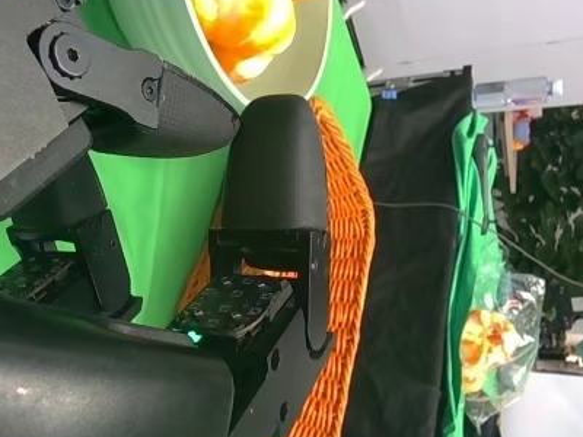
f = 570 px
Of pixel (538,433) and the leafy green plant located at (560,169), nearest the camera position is pixel (538,433).
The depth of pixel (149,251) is 39.2 centimeters.
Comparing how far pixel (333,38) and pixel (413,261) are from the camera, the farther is pixel (413,261).
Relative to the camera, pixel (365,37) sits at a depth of 262.7 centimeters.
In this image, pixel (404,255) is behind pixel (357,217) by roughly 48.7 centimeters.
